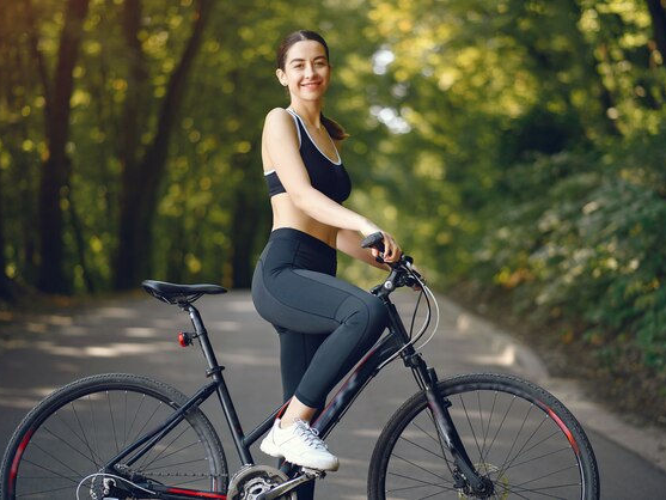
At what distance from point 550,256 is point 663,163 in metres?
1.93

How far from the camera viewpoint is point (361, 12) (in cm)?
2953

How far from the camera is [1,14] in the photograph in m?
12.9

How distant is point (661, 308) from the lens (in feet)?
27.3

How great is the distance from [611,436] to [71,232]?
72.3ft

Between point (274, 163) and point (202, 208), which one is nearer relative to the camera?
point (274, 163)

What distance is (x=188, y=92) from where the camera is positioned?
2863 centimetres

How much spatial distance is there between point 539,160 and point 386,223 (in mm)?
45276

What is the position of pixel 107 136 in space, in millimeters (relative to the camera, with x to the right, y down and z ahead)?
(-5622, -2811, 26250)

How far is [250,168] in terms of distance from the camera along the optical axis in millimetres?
33149

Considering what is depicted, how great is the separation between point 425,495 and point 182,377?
4886 mm

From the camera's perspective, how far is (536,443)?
517 cm

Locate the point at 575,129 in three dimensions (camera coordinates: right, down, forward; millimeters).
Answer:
(3815, -1889, 16605)

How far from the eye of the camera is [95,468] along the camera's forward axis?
399 centimetres

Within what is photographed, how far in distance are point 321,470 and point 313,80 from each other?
1445 mm

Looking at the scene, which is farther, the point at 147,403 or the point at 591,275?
the point at 591,275

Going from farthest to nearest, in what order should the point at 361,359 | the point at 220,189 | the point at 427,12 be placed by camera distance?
the point at 220,189 → the point at 427,12 → the point at 361,359

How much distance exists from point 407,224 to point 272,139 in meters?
35.9

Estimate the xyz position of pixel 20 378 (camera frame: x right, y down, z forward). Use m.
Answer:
(-2.64, 1.09, 8.91)

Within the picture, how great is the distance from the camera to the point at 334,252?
4059 mm

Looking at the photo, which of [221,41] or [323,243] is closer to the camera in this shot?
[323,243]

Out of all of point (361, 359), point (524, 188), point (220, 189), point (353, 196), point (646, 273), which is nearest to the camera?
point (361, 359)

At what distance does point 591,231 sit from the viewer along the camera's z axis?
9.51m
